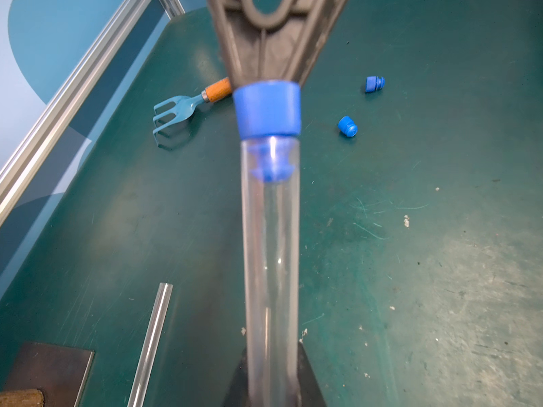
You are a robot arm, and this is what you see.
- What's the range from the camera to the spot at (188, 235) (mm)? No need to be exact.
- 289 millimetres
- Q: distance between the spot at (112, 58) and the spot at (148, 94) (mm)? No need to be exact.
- 104 millimetres
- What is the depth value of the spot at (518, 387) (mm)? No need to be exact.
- 146 millimetres
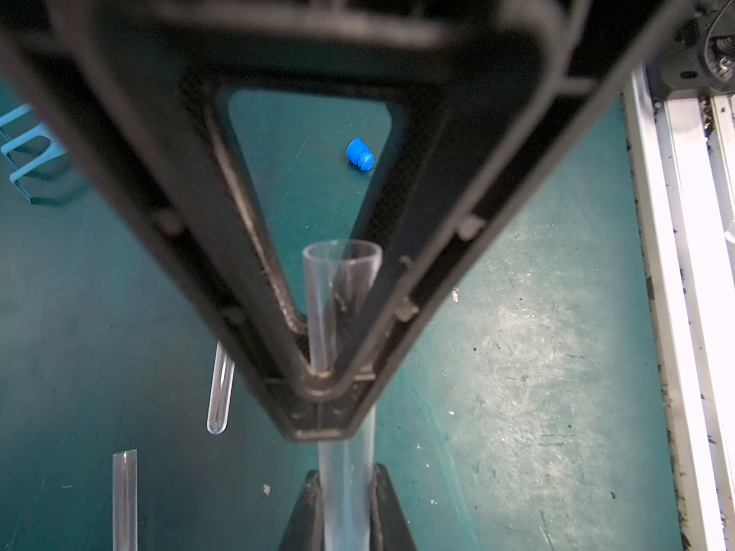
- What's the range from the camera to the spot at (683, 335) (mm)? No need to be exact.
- 217 millimetres
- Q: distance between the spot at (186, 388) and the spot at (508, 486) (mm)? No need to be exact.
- 235 millimetres
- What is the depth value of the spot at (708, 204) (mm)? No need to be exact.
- 239 millimetres
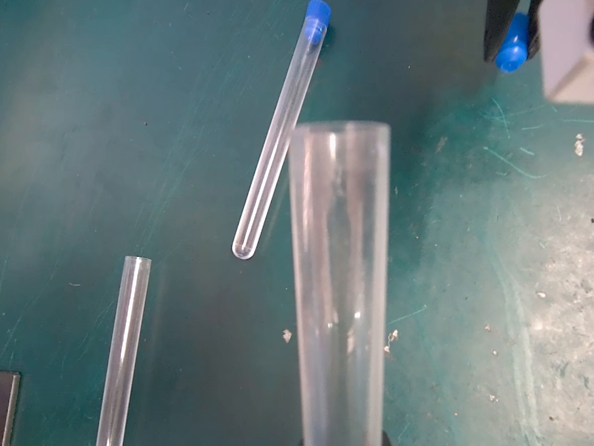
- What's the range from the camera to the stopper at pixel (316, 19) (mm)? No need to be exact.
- 221 millimetres
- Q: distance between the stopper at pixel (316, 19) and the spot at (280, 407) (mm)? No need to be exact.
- 218 millimetres
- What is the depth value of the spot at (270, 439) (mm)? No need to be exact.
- 184 millimetres
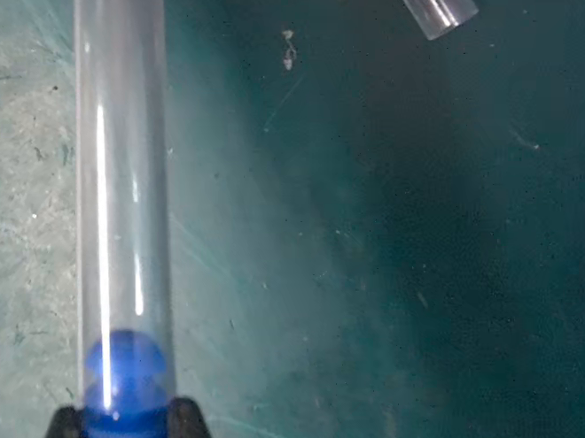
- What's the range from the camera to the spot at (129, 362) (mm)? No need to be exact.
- 90 millimetres
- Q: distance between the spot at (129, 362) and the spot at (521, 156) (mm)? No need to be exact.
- 146 millimetres
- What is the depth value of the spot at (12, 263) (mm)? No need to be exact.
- 204 millimetres
